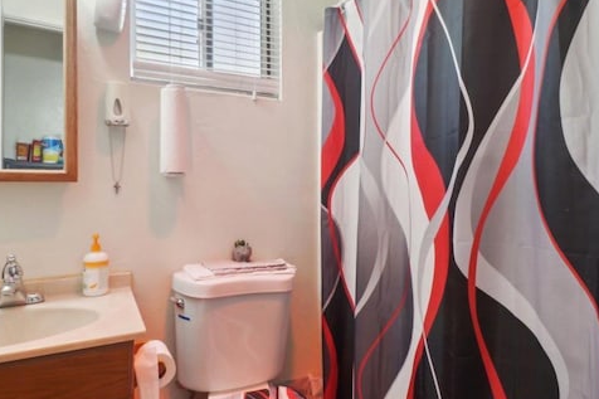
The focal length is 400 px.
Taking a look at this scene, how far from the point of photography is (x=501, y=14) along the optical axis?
0.94 metres

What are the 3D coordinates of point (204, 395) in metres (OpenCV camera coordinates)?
(-0.36, 0.74, 1.49)

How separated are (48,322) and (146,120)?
0.70 meters

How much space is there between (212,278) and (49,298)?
483 mm

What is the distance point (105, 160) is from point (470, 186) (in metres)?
1.13

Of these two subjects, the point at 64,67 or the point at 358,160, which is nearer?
the point at 64,67

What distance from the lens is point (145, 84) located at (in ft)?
4.63

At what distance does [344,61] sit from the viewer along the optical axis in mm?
1534

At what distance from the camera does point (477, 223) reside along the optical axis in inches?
38.0

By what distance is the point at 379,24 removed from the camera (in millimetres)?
1342

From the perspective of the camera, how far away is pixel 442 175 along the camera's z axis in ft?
3.45

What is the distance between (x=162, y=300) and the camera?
1424mm

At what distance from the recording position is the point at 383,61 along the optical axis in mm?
1314

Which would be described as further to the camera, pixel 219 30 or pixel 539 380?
pixel 219 30

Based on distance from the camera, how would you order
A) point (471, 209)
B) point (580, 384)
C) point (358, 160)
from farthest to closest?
point (358, 160), point (471, 209), point (580, 384)

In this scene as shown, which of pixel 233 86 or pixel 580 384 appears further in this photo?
pixel 233 86

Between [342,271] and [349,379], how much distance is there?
16.2 inches

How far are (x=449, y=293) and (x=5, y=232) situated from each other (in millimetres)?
1293

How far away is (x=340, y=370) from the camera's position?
153cm

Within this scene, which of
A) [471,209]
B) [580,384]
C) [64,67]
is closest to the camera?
[580,384]

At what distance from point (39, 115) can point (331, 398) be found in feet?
4.63

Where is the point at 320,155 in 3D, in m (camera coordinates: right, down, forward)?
(0.09, -0.19, 1.71)

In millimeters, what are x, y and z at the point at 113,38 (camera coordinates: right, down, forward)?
(-615, -533, 1359)
